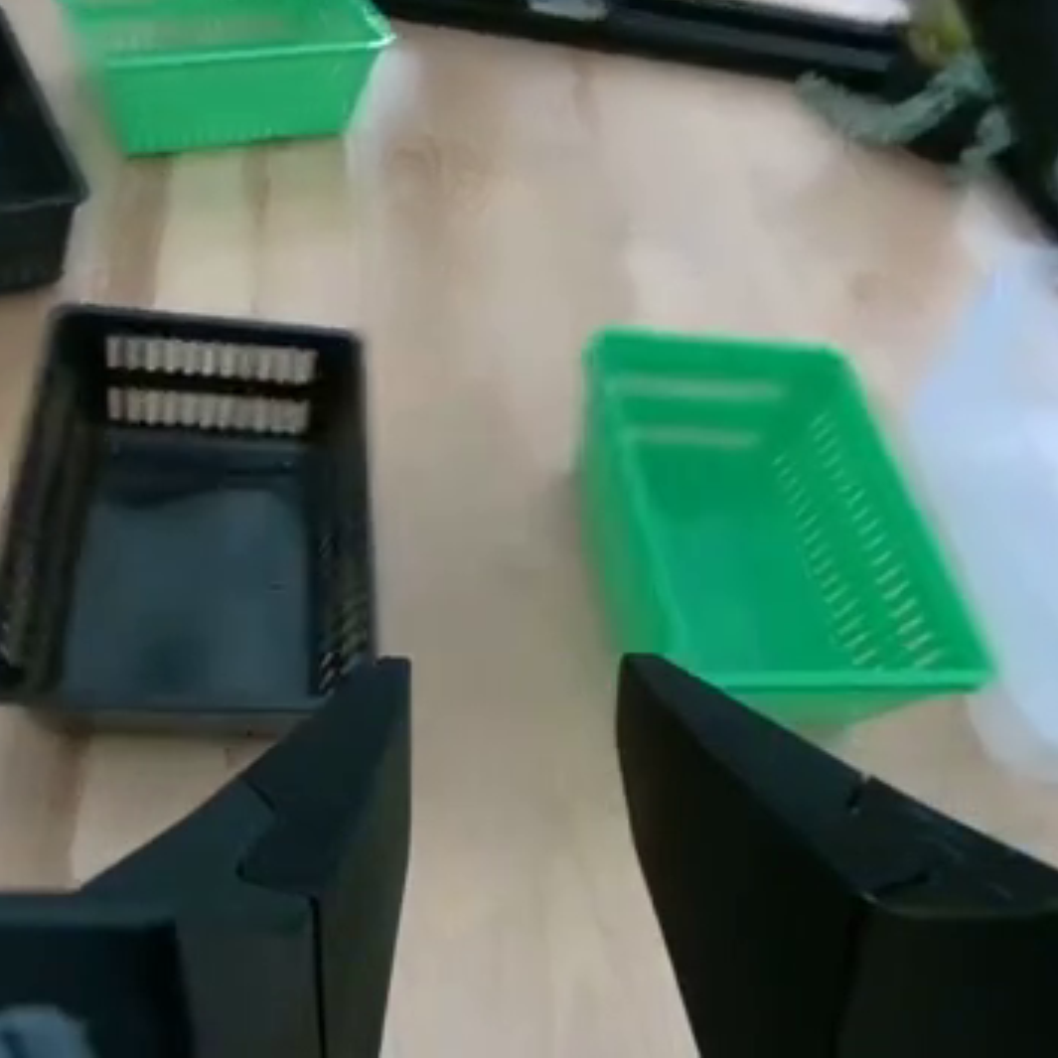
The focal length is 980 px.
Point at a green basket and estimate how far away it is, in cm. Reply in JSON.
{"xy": [225, 64], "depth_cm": 44.7}
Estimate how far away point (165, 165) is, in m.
0.479
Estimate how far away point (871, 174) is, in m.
0.598
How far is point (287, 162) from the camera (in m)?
0.497
